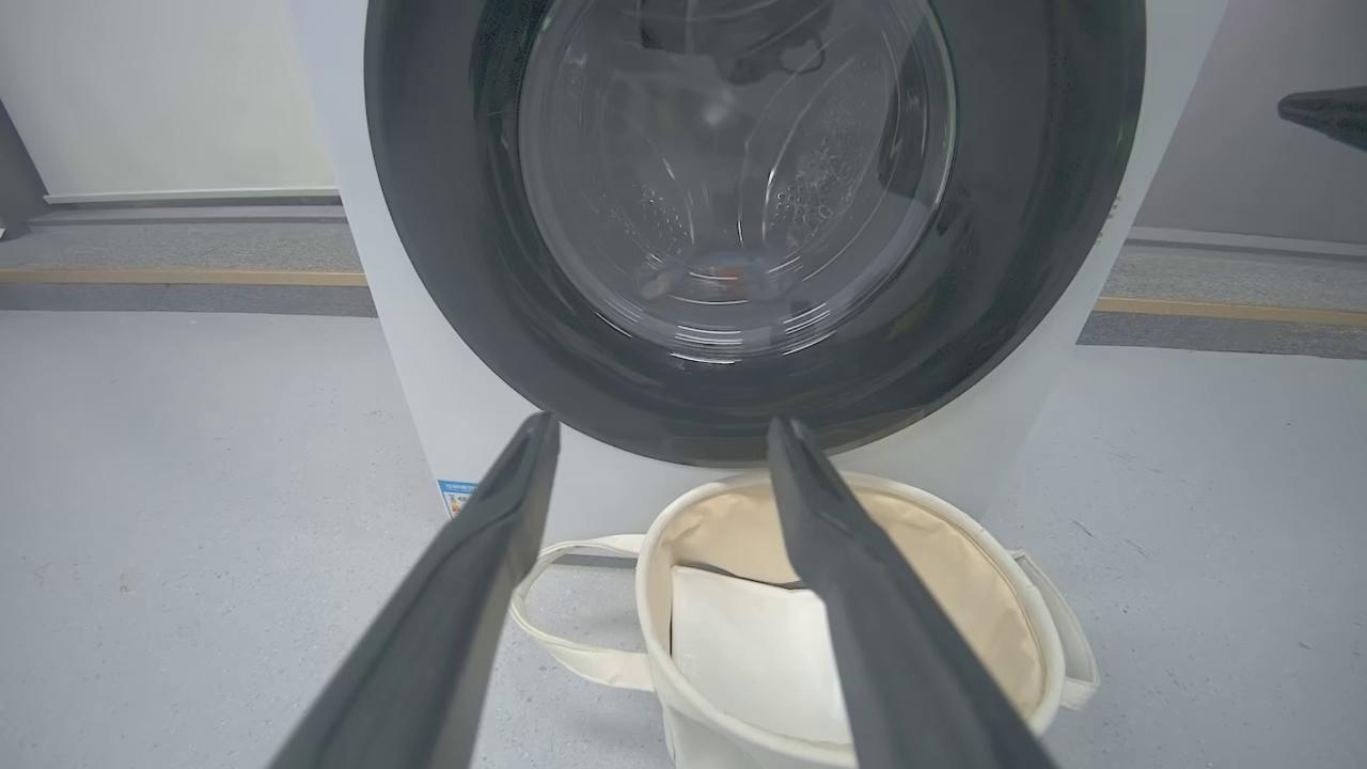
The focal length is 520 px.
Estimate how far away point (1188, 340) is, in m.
1.06
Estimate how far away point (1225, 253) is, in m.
1.11
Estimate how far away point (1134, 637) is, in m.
0.57
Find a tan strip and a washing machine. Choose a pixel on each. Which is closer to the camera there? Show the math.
Tan strip: pixel (140, 279), depth ≈ 127.8 cm
Washing machine: pixel (823, 286), depth ≈ 43.7 cm
Compare the depths: 43.7 < 127.8
Closer to the camera: washing machine
